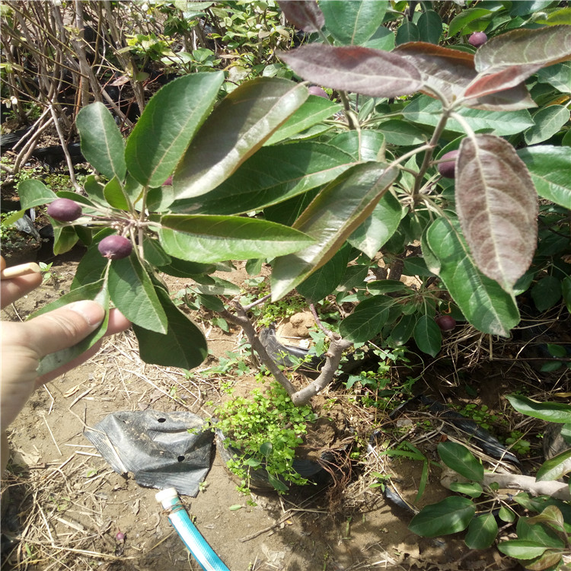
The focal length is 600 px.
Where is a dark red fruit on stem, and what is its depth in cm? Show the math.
Location: (64, 210)
Opposite edges: (47, 208), (81, 212)
Size in the image = sqrt((81 - 47)^2 + (212 - 208)^2) = 34 px
Physical size ≈ 2.0 cm
Depth = focal length * physical size / size in the image = 600 * 2.0 / 34 = 35.3 cm
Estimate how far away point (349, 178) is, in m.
0.324
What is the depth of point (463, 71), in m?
0.322
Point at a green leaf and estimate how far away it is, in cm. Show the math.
Location: (274, 180)
Opposite edges: (172, 210), (347, 152)
Size in the image = sqrt((347 - 172)^2 + (210 - 152)^2) = 184 px
Physical size ≈ 10.5 cm
Depth = focal length * physical size / size in the image = 600 * 10.5 / 184 = 34.2 cm
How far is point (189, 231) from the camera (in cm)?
33.6
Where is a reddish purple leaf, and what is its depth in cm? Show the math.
Location: (496, 208)
Opposite edges: (483, 135), (511, 288)
Size in the image = sqrt((511 - 483)^2 + (288 - 135)^2) = 156 px
Physical size ≈ 7.7 cm
Depth = focal length * physical size / size in the image = 600 * 7.7 / 156 = 29.6 cm
